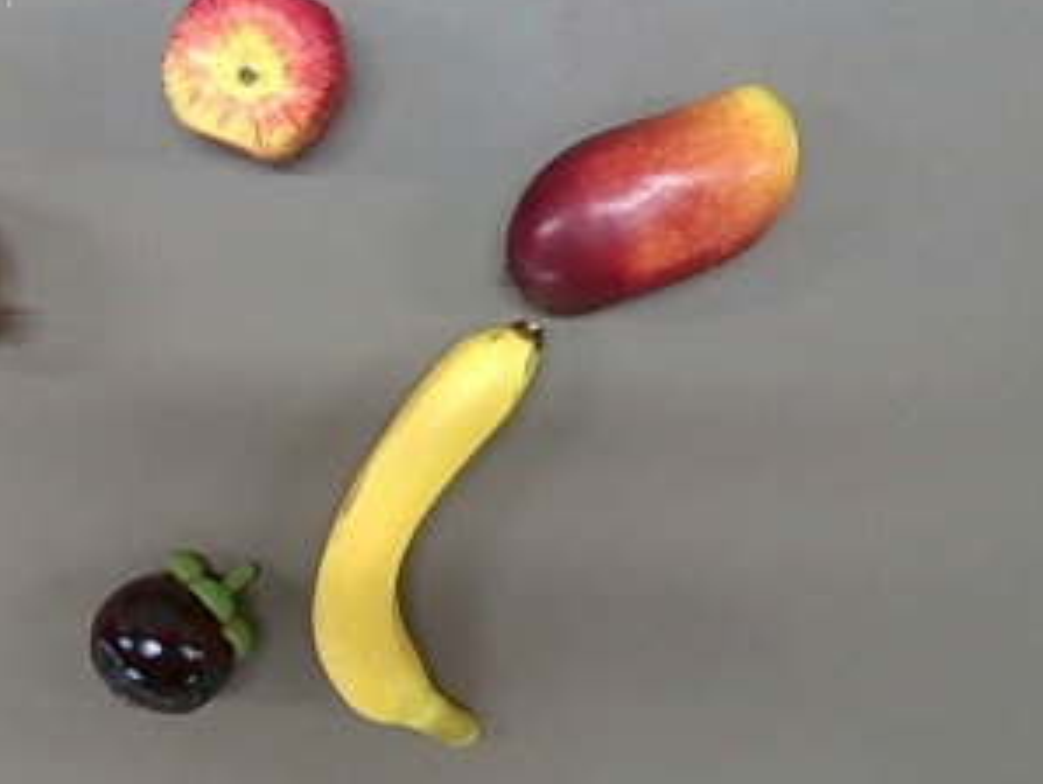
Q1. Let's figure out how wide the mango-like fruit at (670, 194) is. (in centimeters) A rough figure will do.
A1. 6 centimeters

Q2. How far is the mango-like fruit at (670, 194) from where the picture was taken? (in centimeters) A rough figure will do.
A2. 50 centimeters

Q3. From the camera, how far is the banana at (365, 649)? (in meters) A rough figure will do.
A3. 0.56 meters

